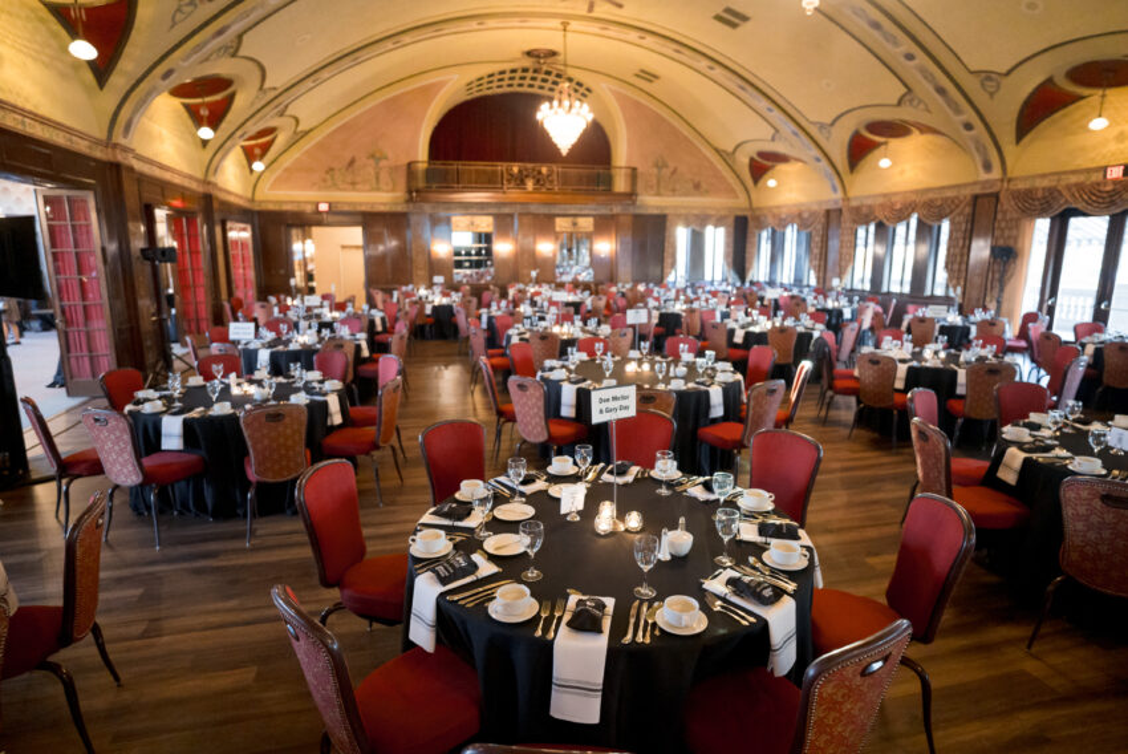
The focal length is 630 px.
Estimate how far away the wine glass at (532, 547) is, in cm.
250.4
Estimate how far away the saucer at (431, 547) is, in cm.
263.0
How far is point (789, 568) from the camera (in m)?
2.568
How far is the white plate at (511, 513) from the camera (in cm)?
303.5
